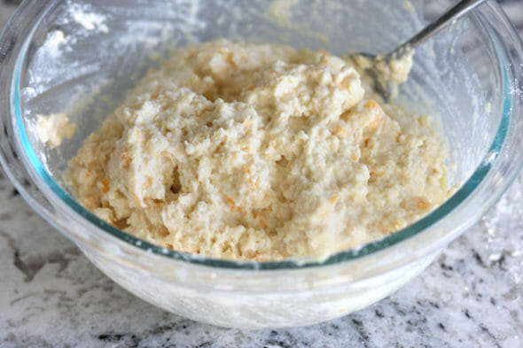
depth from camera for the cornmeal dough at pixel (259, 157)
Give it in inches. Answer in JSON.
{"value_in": 16.1}

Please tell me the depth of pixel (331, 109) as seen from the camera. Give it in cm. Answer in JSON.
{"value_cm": 42.1}

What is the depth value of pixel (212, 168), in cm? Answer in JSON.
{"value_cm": 40.5}

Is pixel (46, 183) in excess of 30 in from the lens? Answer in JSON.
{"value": false}

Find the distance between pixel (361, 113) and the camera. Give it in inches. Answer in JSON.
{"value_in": 16.9}

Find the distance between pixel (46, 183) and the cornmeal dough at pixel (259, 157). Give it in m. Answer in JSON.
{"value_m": 0.093}

